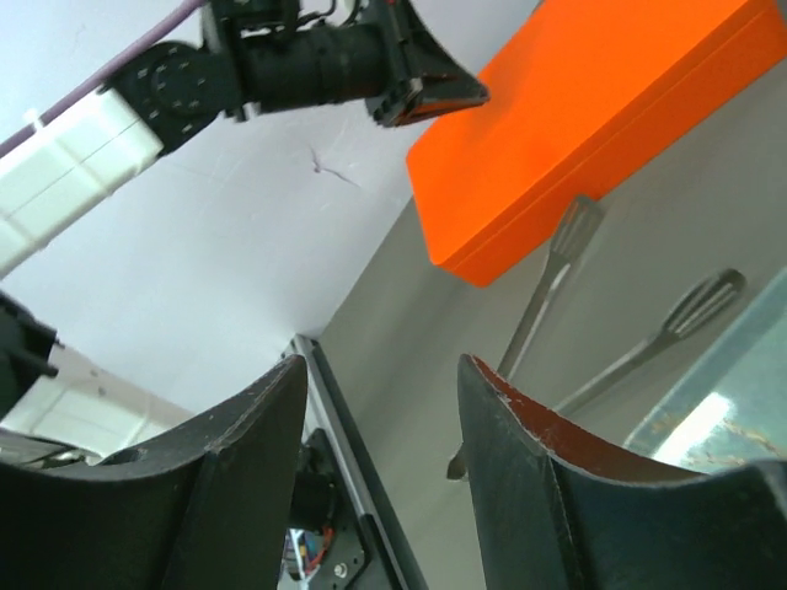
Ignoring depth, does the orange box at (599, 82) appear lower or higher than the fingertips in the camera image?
Higher.

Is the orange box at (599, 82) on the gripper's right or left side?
right

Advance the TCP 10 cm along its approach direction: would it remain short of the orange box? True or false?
True.

